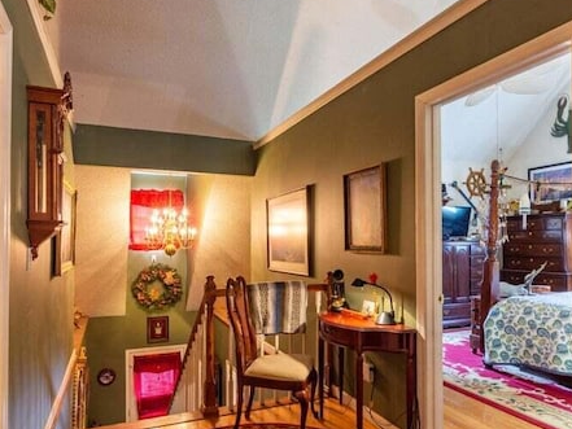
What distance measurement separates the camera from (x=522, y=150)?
7186mm

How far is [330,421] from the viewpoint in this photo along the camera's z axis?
112 inches

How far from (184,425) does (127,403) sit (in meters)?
3.98

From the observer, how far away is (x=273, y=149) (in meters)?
4.68

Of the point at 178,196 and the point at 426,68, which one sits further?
the point at 178,196

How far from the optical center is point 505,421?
2878mm

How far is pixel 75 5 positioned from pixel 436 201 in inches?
120

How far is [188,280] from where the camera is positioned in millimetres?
6589

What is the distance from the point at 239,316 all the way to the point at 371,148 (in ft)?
4.89

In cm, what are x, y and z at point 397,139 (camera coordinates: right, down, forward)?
(72, -48, 271)

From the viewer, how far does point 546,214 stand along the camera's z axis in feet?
20.0

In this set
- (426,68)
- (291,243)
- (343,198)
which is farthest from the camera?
(291,243)

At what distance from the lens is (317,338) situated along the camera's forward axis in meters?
3.64

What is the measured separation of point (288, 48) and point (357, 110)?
4.07 feet

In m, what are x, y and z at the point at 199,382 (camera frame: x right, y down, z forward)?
(-0.97, 1.88, 4.54)

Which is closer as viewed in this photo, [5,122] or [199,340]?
[5,122]

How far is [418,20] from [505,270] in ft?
16.5

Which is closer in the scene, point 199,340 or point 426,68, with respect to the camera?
point 426,68

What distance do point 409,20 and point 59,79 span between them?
2792mm

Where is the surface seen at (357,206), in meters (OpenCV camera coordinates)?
(0.53, -0.05, 3.09)

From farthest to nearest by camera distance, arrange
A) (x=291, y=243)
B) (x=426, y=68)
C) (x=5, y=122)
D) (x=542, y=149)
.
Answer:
(x=542, y=149) > (x=291, y=243) > (x=426, y=68) > (x=5, y=122)

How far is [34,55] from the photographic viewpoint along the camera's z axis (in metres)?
2.31

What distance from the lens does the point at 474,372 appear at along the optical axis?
4.01m
